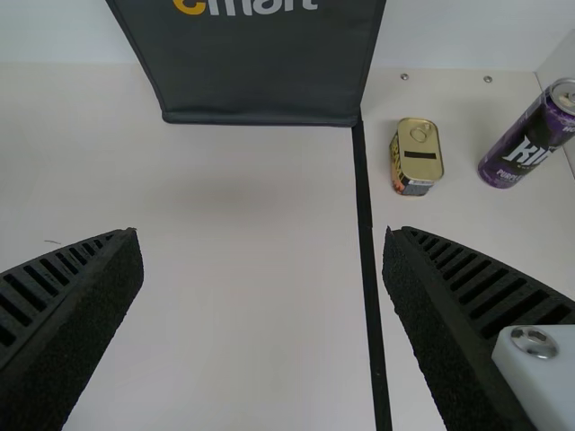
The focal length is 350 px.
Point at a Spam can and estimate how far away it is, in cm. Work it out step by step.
Pixel: (414, 147)
Endpoints: (414, 118), (418, 195)
Span in pixels = sqrt((418 - 414)**2 + (195 - 118)**2) = 77 px
Real span ~ 11.0 cm
Depth = focal length * real span / span in pixels = 350 * 11.0 / 77 = 50.0 cm
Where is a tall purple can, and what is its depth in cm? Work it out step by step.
Pixel: (545, 126)
Endpoints: (518, 119), (552, 152)
Span in pixels = sqrt((552 - 518)**2 + (152 - 119)**2) = 47 px
Real span ~ 5.4 cm
Depth = focal length * real span / span in pixels = 350 * 5.4 / 47 = 40.2 cm
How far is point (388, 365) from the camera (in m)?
0.402
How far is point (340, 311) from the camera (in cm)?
42.8
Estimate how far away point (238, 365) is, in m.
0.400
